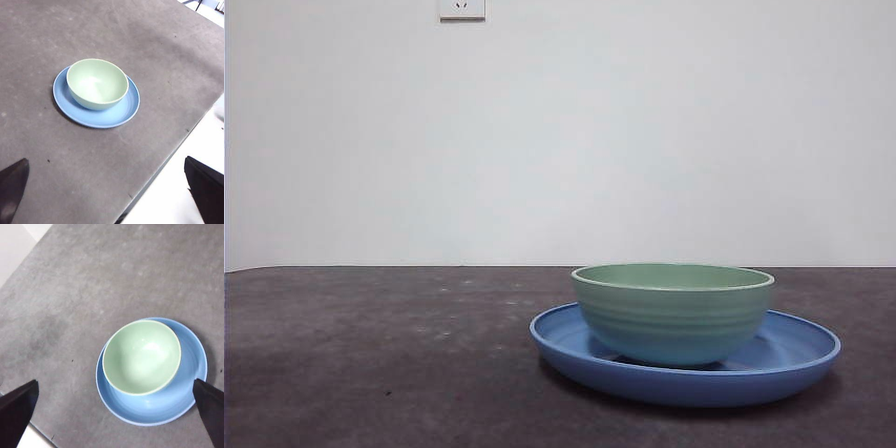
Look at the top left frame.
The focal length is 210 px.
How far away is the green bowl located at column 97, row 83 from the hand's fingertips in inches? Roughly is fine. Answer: ~16 inches
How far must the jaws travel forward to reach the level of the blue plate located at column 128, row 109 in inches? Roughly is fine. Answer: ~14 inches
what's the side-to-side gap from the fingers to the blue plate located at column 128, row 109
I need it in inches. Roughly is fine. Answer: right 2 inches
